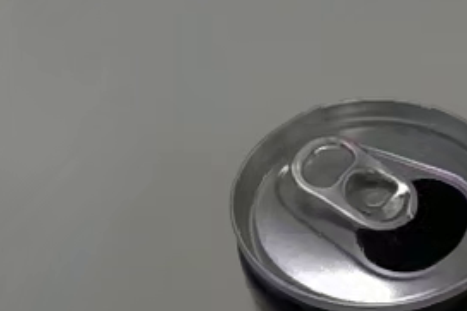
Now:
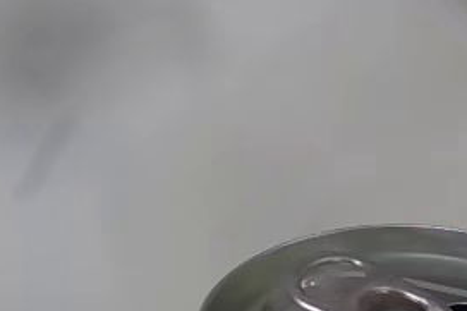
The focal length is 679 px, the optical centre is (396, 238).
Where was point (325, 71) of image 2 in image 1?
out of view
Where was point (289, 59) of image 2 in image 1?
out of view
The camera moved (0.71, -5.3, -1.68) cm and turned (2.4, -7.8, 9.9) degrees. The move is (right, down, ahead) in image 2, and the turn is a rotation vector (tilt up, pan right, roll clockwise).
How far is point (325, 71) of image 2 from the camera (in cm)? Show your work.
Match in image 1: out of view, so can't triangulate
Depth by eye ≈ 44.5 cm
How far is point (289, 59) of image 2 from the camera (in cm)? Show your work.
Match in image 1: out of view, so can't triangulate
Depth by eye ≈ 46.5 cm
